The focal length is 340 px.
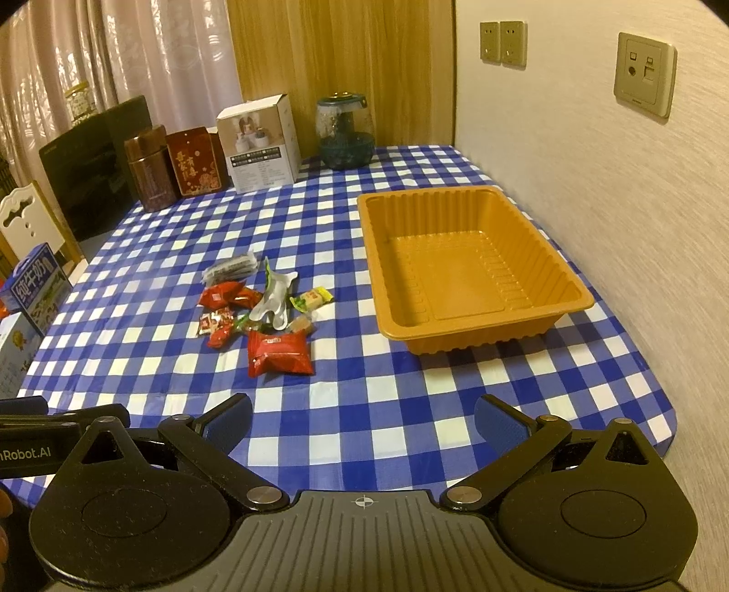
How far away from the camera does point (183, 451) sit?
0.221ft

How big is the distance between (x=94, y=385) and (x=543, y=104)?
29.85 inches

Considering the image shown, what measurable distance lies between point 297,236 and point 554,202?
0.413 meters

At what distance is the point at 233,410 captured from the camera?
0.105 metres

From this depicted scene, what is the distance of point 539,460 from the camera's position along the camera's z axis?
0.065 metres

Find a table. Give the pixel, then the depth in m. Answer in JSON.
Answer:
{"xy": [401, 410], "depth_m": 0.299}

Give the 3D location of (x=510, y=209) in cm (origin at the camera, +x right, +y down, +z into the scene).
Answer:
(20.3, -14.6, 42.3)

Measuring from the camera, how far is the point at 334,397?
315 mm

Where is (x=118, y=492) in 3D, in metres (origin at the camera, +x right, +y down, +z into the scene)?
(-0.048, 0.035, 0.047)

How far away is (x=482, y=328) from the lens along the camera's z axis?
29.9 centimetres

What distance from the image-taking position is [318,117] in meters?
0.639

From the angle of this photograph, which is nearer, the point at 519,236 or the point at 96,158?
the point at 519,236

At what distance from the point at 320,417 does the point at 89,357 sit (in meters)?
0.362

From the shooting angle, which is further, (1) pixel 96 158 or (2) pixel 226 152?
(1) pixel 96 158

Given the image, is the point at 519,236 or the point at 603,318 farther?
the point at 519,236

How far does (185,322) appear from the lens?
0.410m

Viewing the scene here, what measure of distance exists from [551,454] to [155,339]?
0.456 metres

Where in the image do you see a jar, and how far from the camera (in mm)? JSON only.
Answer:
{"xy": [346, 132], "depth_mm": 652}

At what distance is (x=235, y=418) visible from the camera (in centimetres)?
10.5
